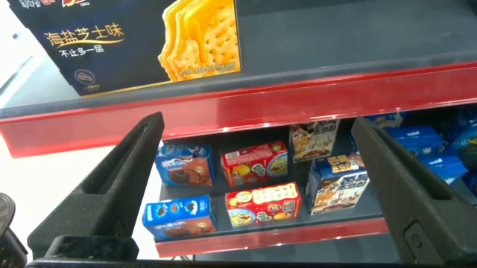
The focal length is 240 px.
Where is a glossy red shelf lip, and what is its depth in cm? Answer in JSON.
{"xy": [345, 96], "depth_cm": 23.0}
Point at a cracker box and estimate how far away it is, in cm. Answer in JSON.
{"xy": [261, 205], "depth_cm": 46.4}
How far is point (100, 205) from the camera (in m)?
0.074
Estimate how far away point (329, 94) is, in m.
0.229
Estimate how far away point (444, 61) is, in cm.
22.5
